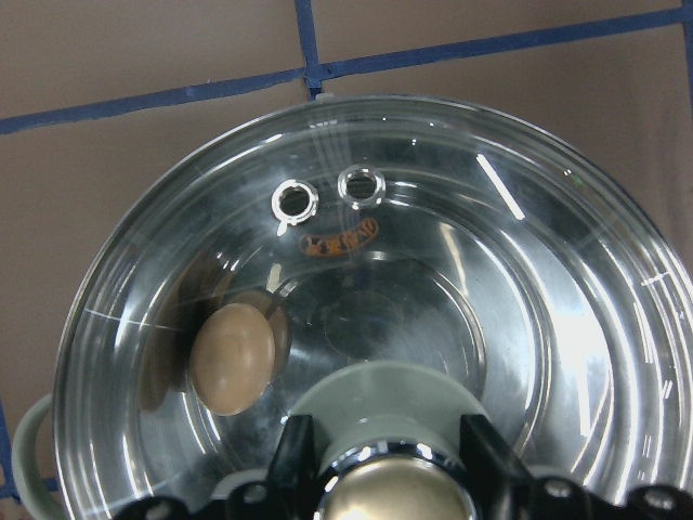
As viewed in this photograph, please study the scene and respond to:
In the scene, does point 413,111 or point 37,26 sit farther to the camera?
point 37,26

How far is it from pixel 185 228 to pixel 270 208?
0.127 feet

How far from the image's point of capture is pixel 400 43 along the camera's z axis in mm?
313

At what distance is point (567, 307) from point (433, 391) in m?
0.107

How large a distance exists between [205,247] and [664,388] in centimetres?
19.7

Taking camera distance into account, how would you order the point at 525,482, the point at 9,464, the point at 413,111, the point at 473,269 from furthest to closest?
the point at 9,464
the point at 473,269
the point at 413,111
the point at 525,482

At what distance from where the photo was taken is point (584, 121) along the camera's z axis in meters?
0.317

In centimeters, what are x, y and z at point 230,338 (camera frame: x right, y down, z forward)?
(-6.1, 4.1, 24.8)

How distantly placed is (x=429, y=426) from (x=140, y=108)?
10.60 inches

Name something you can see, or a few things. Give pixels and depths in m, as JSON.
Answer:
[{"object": "egg", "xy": [230, 359], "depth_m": 0.247}, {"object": "lid", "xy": [520, 249], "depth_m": 0.237}]

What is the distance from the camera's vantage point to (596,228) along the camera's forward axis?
195mm

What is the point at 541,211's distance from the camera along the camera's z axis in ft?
0.677

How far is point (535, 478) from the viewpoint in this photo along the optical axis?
111 millimetres

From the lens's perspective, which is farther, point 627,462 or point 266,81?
point 266,81

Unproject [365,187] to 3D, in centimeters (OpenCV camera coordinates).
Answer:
(0.6, -3.1, 22.9)

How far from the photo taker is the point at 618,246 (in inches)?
7.60

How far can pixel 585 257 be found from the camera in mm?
205

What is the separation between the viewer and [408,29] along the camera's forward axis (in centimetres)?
31.2
